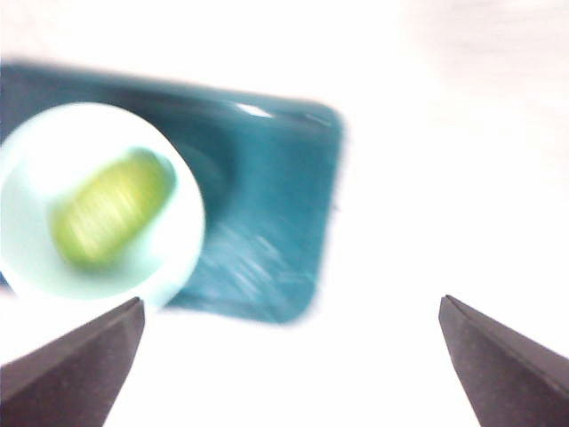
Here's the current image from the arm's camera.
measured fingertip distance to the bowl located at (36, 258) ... 0.195 metres
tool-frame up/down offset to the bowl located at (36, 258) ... 0.041 metres down
